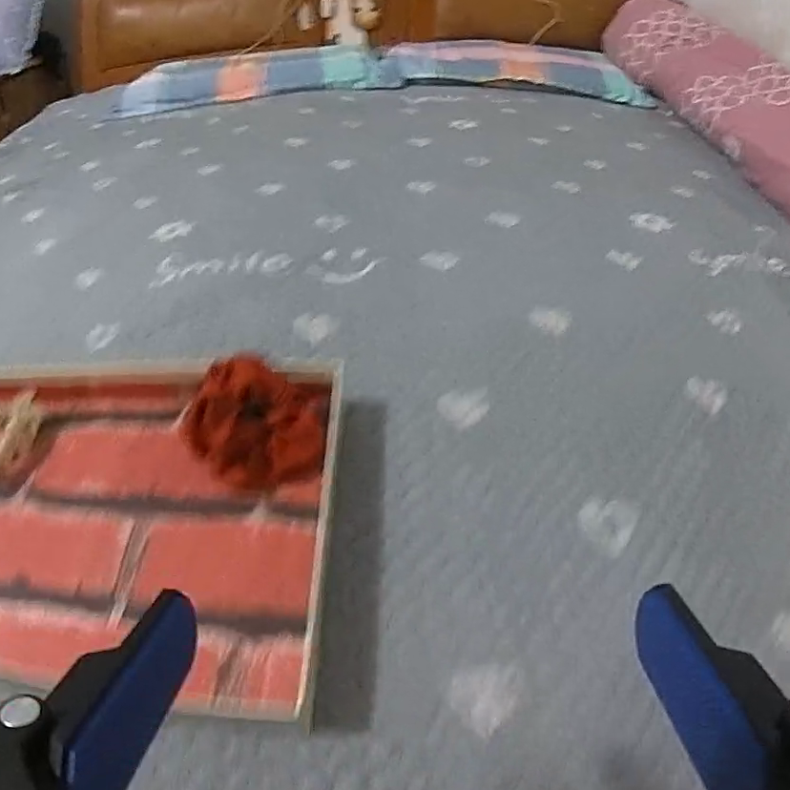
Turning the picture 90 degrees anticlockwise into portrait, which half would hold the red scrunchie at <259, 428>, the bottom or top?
bottom
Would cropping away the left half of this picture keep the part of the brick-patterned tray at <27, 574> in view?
no
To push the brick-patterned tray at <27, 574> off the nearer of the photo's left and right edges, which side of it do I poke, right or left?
right
